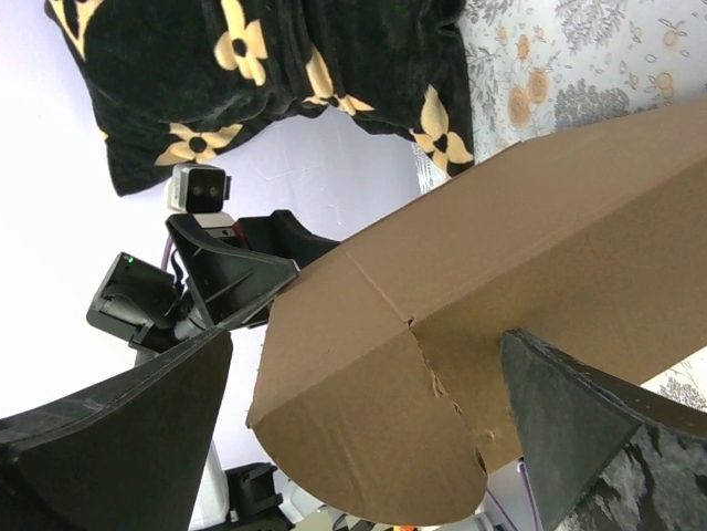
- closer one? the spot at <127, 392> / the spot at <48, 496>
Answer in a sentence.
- Between the spot at <127, 392> and the spot at <48, 496>, the one that comes first in depth is the spot at <48, 496>.
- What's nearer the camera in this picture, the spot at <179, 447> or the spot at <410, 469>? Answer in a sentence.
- Between the spot at <179, 447> and the spot at <410, 469>, the one that comes first in depth is the spot at <179, 447>.
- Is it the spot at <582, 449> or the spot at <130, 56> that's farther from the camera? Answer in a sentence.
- Comparing how far the spot at <582, 449> and the spot at <130, 56> are from the camera, the farther is the spot at <130, 56>.
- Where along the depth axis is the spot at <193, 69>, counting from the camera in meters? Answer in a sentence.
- The spot at <193, 69> lies at roughly 0.652 meters from the camera.
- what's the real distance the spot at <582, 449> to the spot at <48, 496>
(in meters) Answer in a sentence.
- A string stretched from the spot at <582, 449> to the spot at <48, 496> would measure 0.086 meters.
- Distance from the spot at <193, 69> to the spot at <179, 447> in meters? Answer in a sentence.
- As the crow flies, the spot at <179, 447> to the spot at <193, 69> is 0.652 meters.
